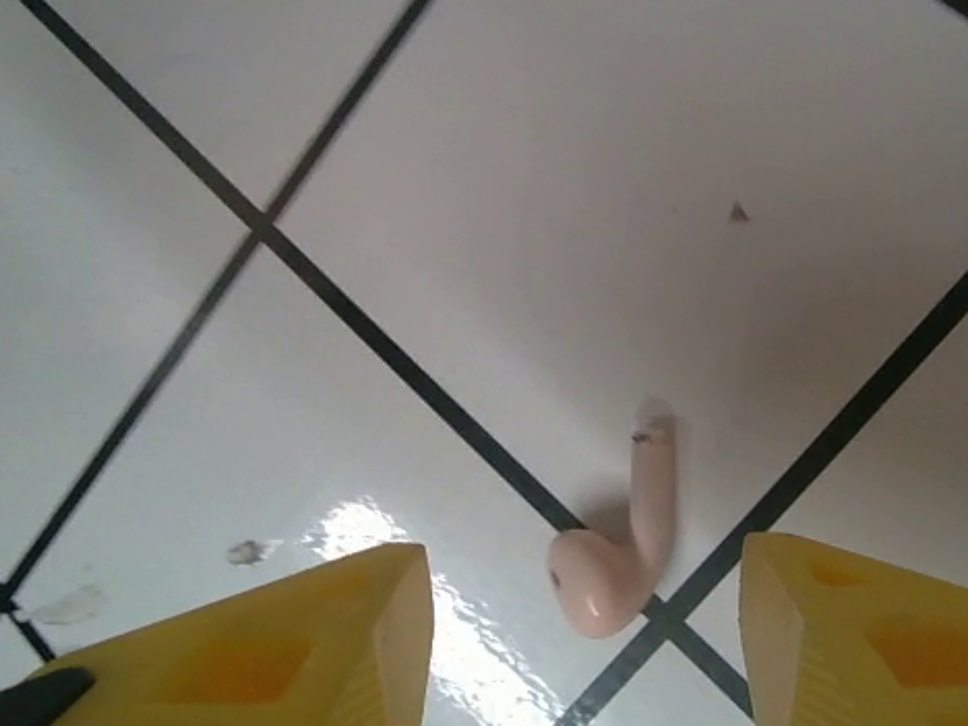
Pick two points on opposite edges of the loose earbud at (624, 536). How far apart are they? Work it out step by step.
Real size ≈ 3.2 cm
Edges: (567, 620), (678, 458)
Apparent size = sqrt((678 - 567)^2 + (620 - 458)^2) = 196 px
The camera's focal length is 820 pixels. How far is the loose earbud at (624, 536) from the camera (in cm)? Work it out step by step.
Depth = focal length * real size / apparent size = 820 * 3.2 / 196 = 13.4 cm
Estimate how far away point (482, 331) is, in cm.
13.9
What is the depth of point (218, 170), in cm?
15.7
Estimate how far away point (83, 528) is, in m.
0.17
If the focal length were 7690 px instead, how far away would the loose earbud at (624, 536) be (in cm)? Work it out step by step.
Depth = focal length * real size / apparent size = 7690 * 3.2 / 196 = 125.6 cm
